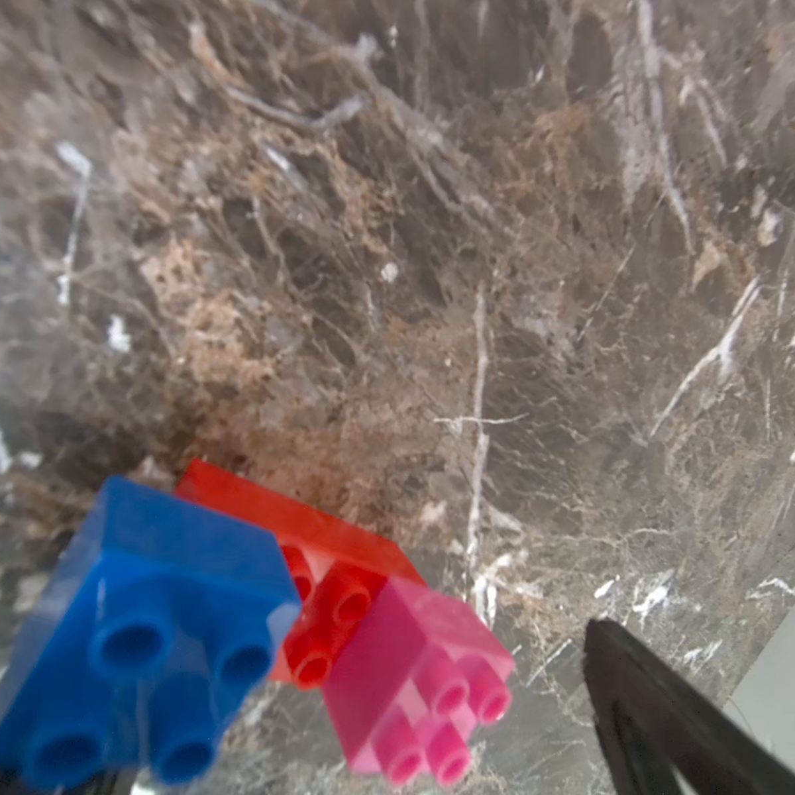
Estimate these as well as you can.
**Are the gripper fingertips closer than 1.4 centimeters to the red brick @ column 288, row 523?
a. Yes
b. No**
b. No

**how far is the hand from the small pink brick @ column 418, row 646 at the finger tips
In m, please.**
0.011 meters.

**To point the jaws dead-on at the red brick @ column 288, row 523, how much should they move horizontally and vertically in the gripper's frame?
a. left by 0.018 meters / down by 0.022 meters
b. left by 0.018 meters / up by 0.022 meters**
b. left by 0.018 meters / up by 0.022 meters

